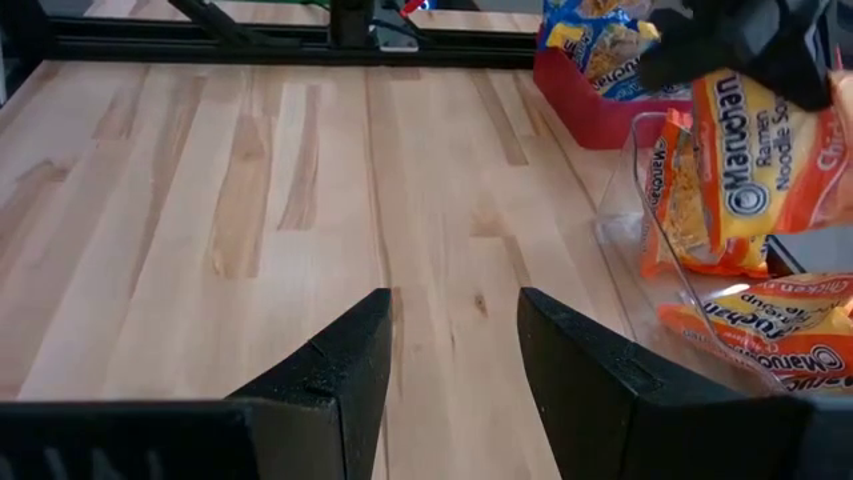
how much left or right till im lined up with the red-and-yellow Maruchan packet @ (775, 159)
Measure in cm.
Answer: 21.1 cm to the right
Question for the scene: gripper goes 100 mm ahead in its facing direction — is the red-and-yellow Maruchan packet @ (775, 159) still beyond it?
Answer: yes
